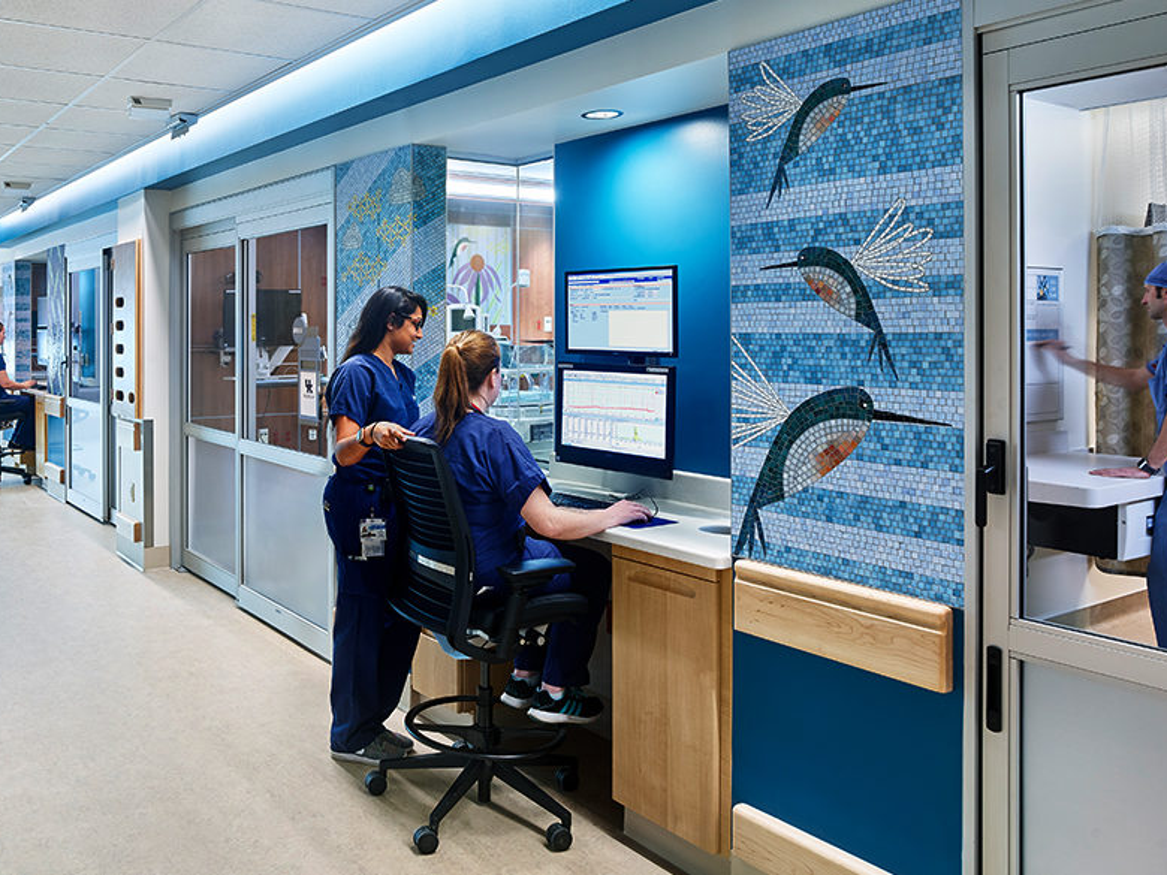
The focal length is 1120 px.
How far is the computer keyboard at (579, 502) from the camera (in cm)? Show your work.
Edges: (550, 496), (610, 506)
True size ≈ 19.1 cm
Apparent size = √((610 - 550)² + (506 - 496)²) = 61 px
Distance from the camera = focal length × true size / apparent size = 1120 × 19.1 / 61 = 350.7 cm
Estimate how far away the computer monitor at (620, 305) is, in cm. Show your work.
Edges: (565, 311), (676, 311)
True size ≈ 35.3 cm
Apparent size = 676 - 565 = 111 px
Distance from the camera = focal length × true size / apparent size = 1120 × 35.3 / 111 = 356.2 cm
